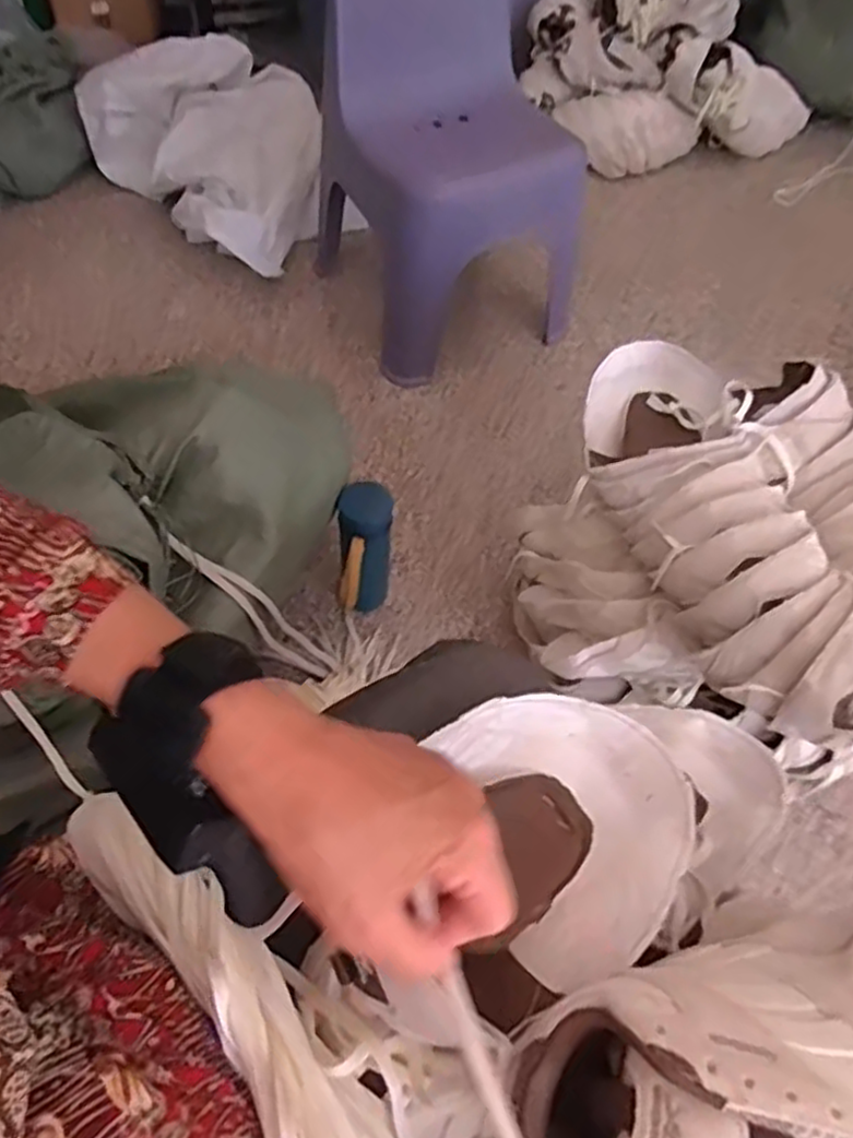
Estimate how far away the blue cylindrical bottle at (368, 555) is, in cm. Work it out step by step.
Endpoints: (366, 480), (358, 612)
Real span ≈ 16.4 cm
Span in the image = √((366 - 358)² + (612 - 480)²) = 132 px
Focal length ≈ 740 px
Distance from the camera = focal length × real span / span in the image = 740 × 16.4 / 132 = 91.9 cm
